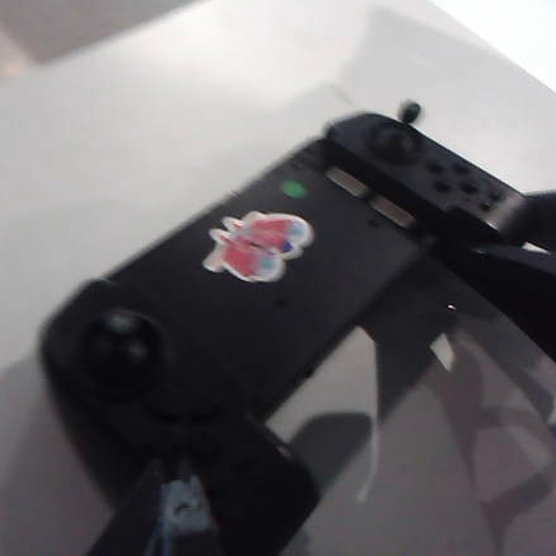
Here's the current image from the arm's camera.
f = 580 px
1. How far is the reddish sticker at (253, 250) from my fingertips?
14.8 centimeters.
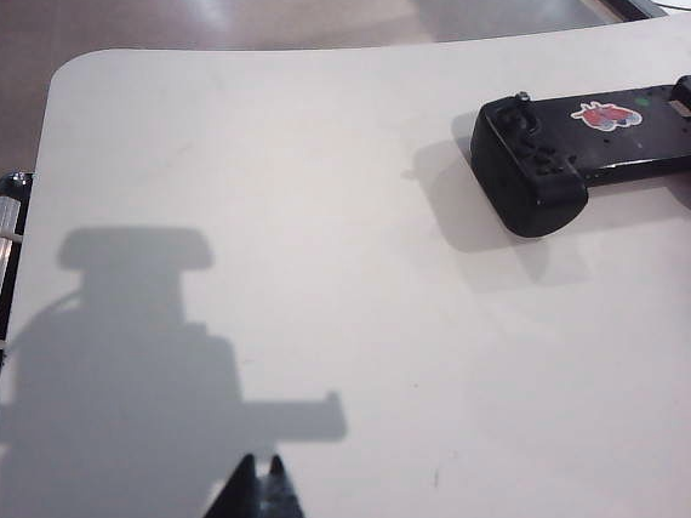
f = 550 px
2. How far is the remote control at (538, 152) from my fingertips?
32.6 centimeters.
